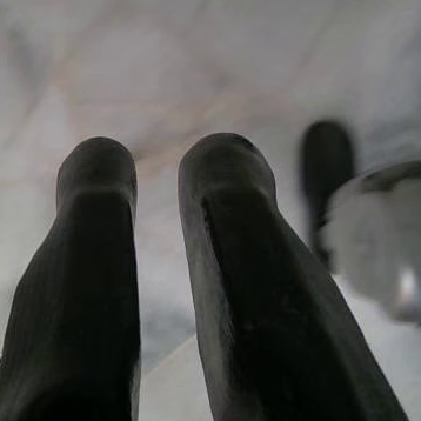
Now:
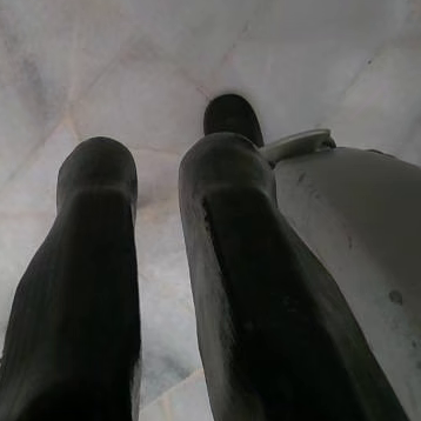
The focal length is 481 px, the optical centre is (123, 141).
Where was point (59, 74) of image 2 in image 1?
[44, 40]
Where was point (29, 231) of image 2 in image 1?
[29, 196]
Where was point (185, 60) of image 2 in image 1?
[163, 13]
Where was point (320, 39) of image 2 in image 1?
out of view
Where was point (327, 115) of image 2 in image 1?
[311, 53]
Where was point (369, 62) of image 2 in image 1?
out of view
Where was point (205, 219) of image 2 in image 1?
on the gripper
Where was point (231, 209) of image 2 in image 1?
on the gripper
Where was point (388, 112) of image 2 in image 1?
[374, 43]
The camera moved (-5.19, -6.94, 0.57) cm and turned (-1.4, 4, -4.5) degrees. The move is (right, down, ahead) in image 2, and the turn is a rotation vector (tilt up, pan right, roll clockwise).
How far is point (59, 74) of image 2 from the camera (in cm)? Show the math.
In image 1: (44, 40)
Lens distortion: small
With the camera's turn undone = (44, 40) rotated by (1.4, -4, 4.5) degrees = (17, 19)
Disparity in y = 19 - 74 = -55 px
Pixels from centre = 19 - 141 = -122 px
Depth = (focal length * move down - pixels from centre * move ahead) / disparity = (481 * (-6.94) - (-122) * 0.57) / (-55) = (-3338.14 - (-69.54)) / (-55) = -3268.6 / (-55) = 59.4 cm
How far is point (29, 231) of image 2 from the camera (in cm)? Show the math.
In image 1: (29, 196)
Lens distortion: small
With the camera's turn undone = (29, 196) rotated by (1.4, -4, 4.5) degrees = (-10, 176)
Disparity in y = 176 - 231 = -55 px
Pixels from centre = 176 - 141 = 35 px
Depth = (focal length * move down - pixels from centre * move ahead) / disparity = (481 * (-6.94) - 35 * 0.57) / (-55) = (-3338.14 - 19.95) / (-55) = -3358.09 / (-55) = 61.1 cm
